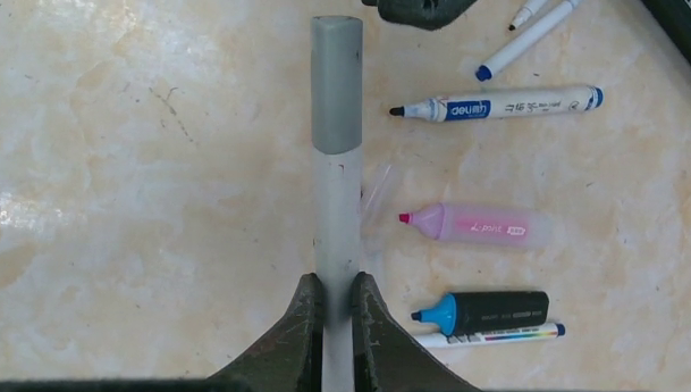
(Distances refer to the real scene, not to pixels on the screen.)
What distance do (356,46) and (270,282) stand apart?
196mm

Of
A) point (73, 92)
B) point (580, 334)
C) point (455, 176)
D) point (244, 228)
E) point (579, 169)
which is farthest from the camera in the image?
point (580, 334)

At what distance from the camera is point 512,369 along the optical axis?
0.339m

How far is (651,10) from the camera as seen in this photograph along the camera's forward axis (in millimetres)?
308

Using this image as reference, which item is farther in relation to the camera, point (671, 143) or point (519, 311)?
point (671, 143)

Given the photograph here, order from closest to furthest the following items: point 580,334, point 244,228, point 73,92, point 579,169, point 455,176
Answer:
1. point 73,92
2. point 244,228
3. point 455,176
4. point 579,169
5. point 580,334

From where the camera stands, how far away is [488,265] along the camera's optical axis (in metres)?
0.319

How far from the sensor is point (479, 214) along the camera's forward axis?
0.979ft

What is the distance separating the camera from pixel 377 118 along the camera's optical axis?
28.2cm

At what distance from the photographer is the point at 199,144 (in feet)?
0.849

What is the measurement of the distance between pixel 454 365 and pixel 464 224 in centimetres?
10.3

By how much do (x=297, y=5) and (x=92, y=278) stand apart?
178 mm

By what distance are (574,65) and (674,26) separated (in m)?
0.065

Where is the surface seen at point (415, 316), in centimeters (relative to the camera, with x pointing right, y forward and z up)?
(4.4, 29.9, -7.4)

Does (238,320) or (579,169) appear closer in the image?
(238,320)

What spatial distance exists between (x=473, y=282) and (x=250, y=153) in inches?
6.50

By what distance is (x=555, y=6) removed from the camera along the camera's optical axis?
299 mm

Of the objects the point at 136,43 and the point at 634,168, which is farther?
the point at 634,168

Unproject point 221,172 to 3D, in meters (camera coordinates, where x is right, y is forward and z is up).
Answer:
(-0.066, 0.265, 0.012)

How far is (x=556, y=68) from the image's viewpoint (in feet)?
1.009

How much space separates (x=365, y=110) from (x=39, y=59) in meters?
0.162

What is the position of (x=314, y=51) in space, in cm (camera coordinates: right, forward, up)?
(-0.7, 11.1, 3.2)

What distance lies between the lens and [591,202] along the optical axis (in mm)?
332
